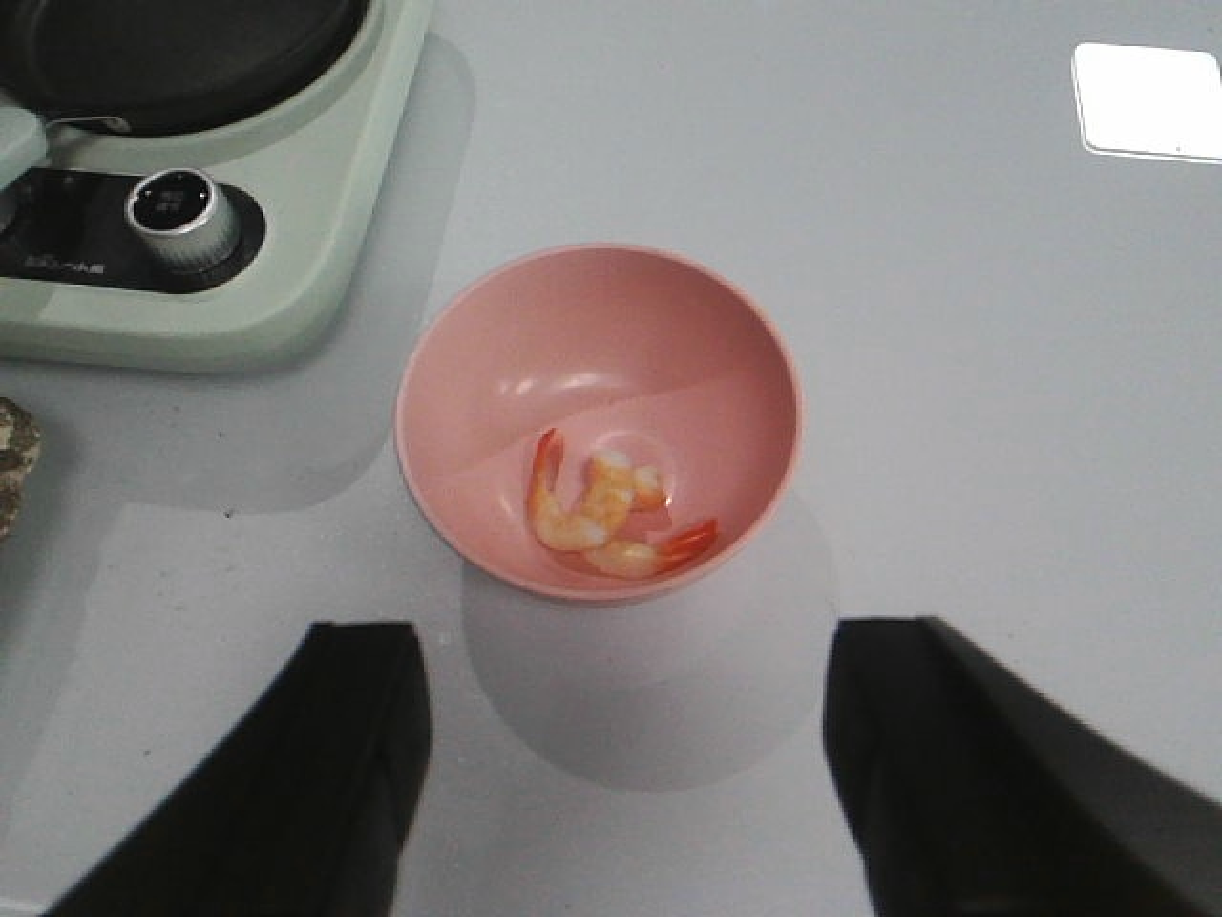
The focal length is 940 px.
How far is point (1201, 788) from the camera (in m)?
0.303
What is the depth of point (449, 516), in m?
0.308
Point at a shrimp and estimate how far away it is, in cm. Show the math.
Location: (621, 558)
Endpoints: (594, 565), (712, 541)
Size in the image = √((712 − 594)² + (565 − 541)²) = 120 px
Physical size ≈ 4.1 cm
Depth = focal length × physical size ÷ size in the image = 940 × 4.1 ÷ 120 = 32.1 cm
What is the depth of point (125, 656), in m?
0.333
